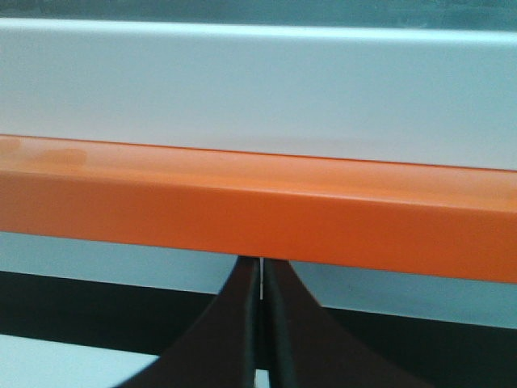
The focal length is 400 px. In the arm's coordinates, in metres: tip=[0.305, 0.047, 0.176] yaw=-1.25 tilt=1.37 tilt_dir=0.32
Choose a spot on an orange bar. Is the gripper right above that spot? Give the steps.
Orange bar: at (430, 220)
Spot straight below the gripper: (260, 279)
Error right in the picture ≈ 0.042 m
Error up in the picture ≈ -0.006 m (measured in the arm's xy plane; from this camera angle, the point appears above the landing spot)
Picture right, in the arm's axes = (cos(yaw), sin(yaw)) = (cos(-1.25), sin(-1.25)) = (0.315, -0.949)
Picture up, in the arm's axes = (-sin(yaw), cos(yaw)) = (0.949, 0.315)
Move = error right * picture right + error up * picture up = 0.042 * (0.315, -0.949) + (-0.006) * (0.949, 0.315) = (0.008, -0.042) m
Goal = tip + move = (0.305, 0.047) + (0.008, -0.042) = (0.313, 0.005) m
Length of the move = sqrt(0.008^2 + (-0.042)^2) = 0.043 m
Lined up (within 0.02 m)? 0.043 >= 0.02, so no
